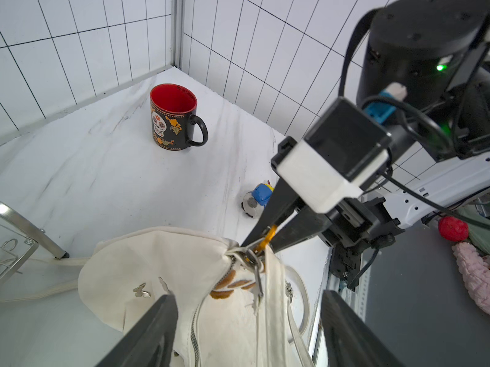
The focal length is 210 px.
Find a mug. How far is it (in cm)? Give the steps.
Location: (174, 102)
Opposite edges: (151, 121), (195, 112)
Size in the image = √((195 - 151)² + (121 - 112)²) = 45 px
Physical size ≈ 10.0 cm
Distance from the camera = focal length × physical size / size in the image = 210 × 10.0 / 45 = 46.7 cm
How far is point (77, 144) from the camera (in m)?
0.449
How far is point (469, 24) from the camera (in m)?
0.118
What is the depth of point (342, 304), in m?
0.081
